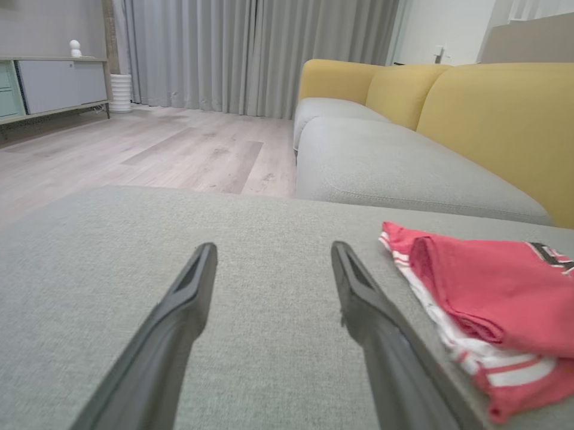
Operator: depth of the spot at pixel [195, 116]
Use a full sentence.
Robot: From the viewpoint of this photo, the spot at pixel [195, 116] is 3.187 m away.
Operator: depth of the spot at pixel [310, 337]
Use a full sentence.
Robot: From the viewpoint of this photo, the spot at pixel [310, 337] is 0.214 m away.
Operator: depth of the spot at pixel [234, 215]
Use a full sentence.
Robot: From the viewpoint of this photo, the spot at pixel [234, 215] is 0.376 m away.
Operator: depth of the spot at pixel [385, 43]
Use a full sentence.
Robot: From the viewpoint of this photo, the spot at pixel [385, 43] is 3.311 m away.
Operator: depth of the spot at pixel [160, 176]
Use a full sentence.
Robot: From the viewpoint of this photo, the spot at pixel [160, 176] is 1.498 m away.
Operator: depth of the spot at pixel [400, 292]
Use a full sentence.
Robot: From the viewpoint of this photo, the spot at pixel [400, 292] is 0.266 m away.
